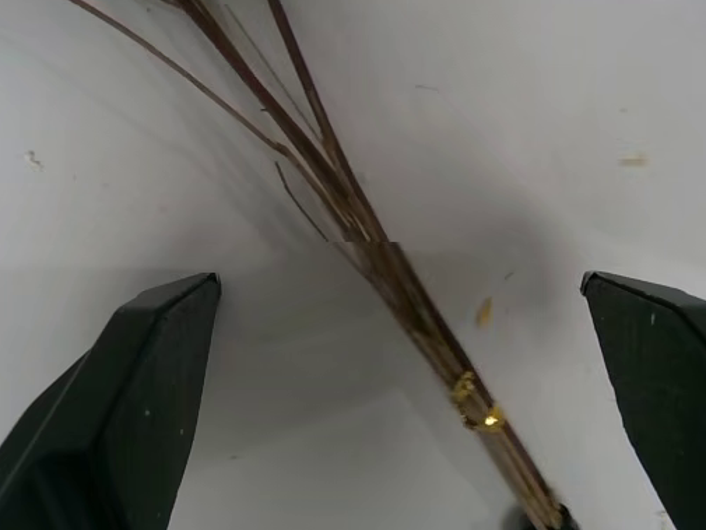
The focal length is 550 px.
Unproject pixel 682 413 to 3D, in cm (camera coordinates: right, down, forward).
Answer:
(4.5, 2.0, 7.5)

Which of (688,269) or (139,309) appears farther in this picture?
(688,269)

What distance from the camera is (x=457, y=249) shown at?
0.119 meters

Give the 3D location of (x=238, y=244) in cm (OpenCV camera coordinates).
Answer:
(-2.3, -0.4, 11.0)

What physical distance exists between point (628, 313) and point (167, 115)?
0.092 meters

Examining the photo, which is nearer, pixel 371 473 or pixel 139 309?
pixel 139 309

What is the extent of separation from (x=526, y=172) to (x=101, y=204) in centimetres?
9.0

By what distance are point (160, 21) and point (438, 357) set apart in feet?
0.287

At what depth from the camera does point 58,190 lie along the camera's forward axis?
0.343 ft

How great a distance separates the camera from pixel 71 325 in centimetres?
10.4

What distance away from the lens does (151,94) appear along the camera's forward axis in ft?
0.351

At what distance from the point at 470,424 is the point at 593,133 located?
0.073 meters

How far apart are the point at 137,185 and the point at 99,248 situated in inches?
0.56

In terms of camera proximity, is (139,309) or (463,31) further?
(463,31)

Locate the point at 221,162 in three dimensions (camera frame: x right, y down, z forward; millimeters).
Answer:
(-26, -20, 110)

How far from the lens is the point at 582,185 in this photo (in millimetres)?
126

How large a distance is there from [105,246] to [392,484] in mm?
76

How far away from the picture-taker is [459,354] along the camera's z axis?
11.4 cm

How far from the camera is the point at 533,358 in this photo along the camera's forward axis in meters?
0.122

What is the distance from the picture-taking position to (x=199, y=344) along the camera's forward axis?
9.4cm

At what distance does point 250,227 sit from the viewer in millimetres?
110
